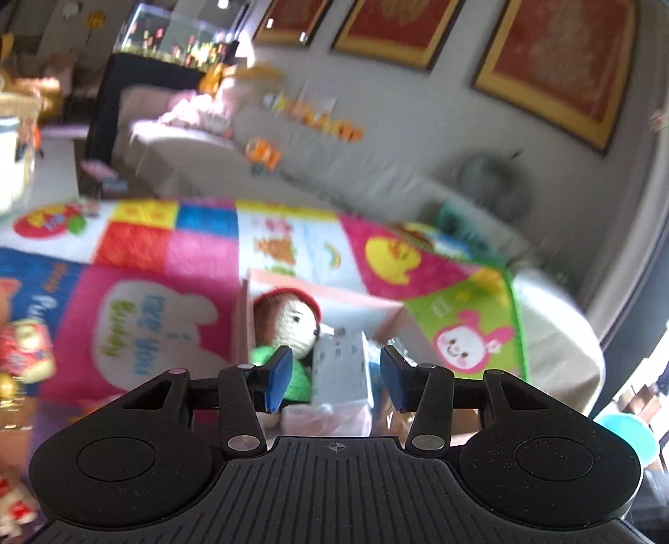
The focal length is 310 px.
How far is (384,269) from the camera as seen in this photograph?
1.755 ft

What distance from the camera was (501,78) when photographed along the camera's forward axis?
1.030m

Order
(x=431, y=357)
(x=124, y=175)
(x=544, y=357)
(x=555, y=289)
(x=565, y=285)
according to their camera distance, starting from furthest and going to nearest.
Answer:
(x=124, y=175), (x=565, y=285), (x=555, y=289), (x=544, y=357), (x=431, y=357)

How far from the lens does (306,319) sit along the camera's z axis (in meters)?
0.270

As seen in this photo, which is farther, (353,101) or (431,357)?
(353,101)

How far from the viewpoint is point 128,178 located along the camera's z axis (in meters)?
1.176

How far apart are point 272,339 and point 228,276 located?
15.9 centimetres

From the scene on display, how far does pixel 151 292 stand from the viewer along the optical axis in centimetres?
29.1

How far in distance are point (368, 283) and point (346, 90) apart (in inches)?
56.20

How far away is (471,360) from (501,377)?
0.345 meters

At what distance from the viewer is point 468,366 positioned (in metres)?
0.385

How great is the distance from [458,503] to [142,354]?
0.860 feet

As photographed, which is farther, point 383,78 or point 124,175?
point 383,78

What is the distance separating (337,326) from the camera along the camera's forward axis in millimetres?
363

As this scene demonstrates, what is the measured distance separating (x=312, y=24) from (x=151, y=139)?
4.202 ft

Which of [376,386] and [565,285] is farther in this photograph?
[565,285]

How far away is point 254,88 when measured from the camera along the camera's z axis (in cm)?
163.0

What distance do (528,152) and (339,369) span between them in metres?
1.252

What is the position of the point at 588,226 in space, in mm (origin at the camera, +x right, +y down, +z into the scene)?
(991, -194, 921)

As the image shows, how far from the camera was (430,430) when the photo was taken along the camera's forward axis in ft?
0.205

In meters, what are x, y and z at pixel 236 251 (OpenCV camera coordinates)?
(-0.136, -0.033, 0.412)

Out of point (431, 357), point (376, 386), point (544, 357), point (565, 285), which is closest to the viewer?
point (376, 386)

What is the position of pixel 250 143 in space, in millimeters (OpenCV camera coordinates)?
(-430, -663, 1433)
